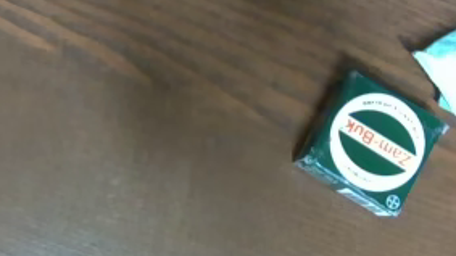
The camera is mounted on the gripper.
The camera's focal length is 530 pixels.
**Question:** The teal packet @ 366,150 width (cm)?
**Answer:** 6.2 cm.

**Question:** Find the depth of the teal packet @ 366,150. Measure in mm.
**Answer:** 296 mm.

